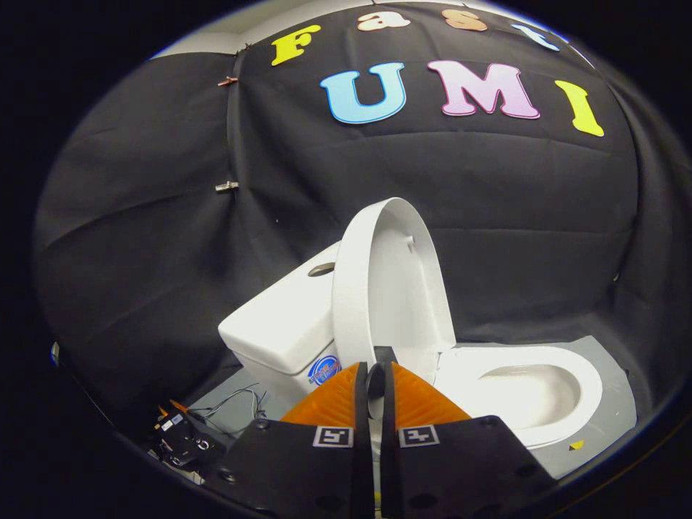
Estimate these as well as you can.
Of the surface at <193, 213> and the tank at pixel <277, 328>, the more remote from the camera is the surface at <193, 213>.
Of the surface at <447, 197> and the surface at <274, 205>, the more remote from the camera is the surface at <274, 205>.
Of the surface at <264, 396> and the surface at <473, 199>, the more remote from the camera is the surface at <264, 396>.
From the look of it, the surface at <473, 326> is 862 millimetres from the camera.
The image puts the surface at <192, 268> at a depth of 821 millimetres.
Taking depth into account, the tank at pixel <277, 328> and the surface at <274, 205> are 816 millimetres apart.
The surface at <447, 197> lies at a distance from the surface at <192, 268> of about 996 millimetres.
